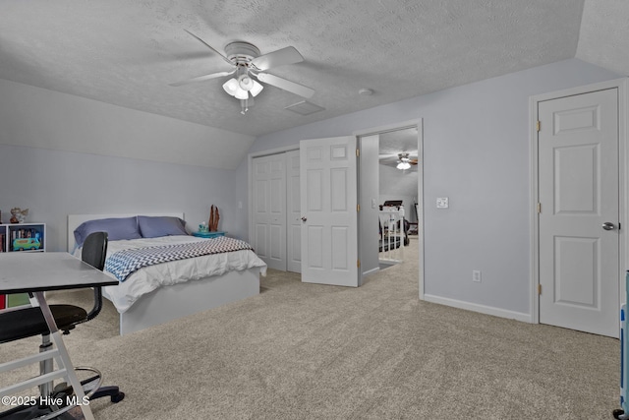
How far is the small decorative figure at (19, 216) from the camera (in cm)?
349.4
